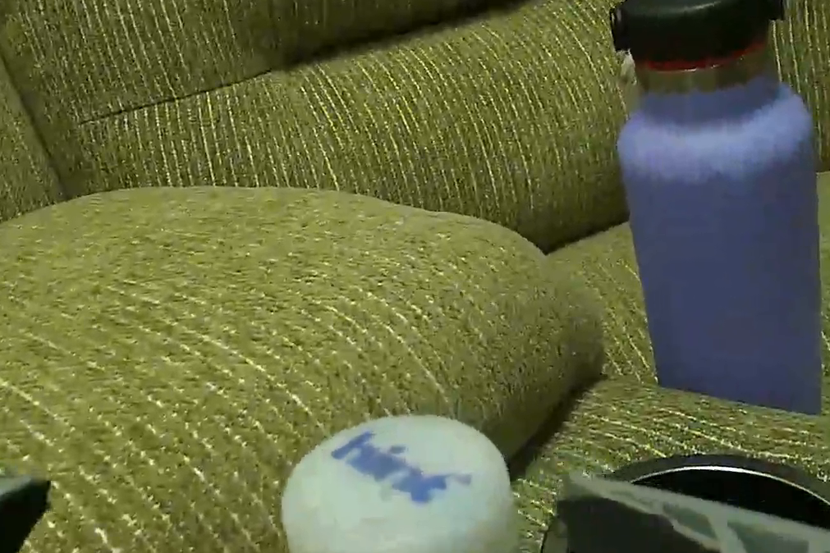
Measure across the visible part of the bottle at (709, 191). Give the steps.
Real size ≈ 6.7 cm
Edge pixels: (626, 195), (816, 186)
Apparent size = sqrt((816 - 626)^2 + (195 - 186)^2) = 190 px
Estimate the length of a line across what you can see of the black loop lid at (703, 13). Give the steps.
Real size ≈ 5.7 cm
Edge pixels: (612, 18), (784, 10)
Apparent size = sqrt((784 - 612)^2 + (18 - 10)^2) = 172 px
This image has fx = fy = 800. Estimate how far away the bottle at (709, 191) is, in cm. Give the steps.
Depth = focal length * real size / apparent size = 800 * 6.7 / 190 = 28.2 cm
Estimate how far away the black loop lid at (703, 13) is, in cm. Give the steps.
Depth = focal length * real size / apparent size = 800 * 5.7 / 172 = 26.5 cm
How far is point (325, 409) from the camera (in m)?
0.24
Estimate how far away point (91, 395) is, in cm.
23.8
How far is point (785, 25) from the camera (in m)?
0.71
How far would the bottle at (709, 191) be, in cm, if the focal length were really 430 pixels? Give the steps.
Depth = focal length * real size / apparent size = 430 * 6.7 / 190 = 15.2 cm
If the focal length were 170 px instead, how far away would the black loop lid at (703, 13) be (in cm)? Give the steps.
Depth = focal length * real size / apparent size = 170 * 5.7 / 172 = 5.6 cm
